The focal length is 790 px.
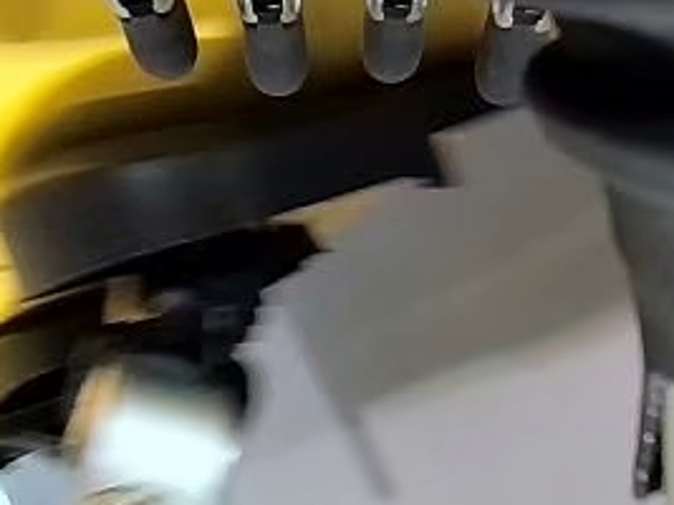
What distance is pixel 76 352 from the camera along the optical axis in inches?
12.70

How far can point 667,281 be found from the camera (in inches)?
2.82

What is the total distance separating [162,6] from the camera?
0.136 metres

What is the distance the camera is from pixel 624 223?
7.3 cm

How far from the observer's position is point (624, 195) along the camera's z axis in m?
0.069

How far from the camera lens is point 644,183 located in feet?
0.208

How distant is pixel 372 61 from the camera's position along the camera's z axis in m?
0.169

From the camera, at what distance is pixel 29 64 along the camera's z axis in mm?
247

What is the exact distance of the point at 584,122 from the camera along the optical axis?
0.068 meters
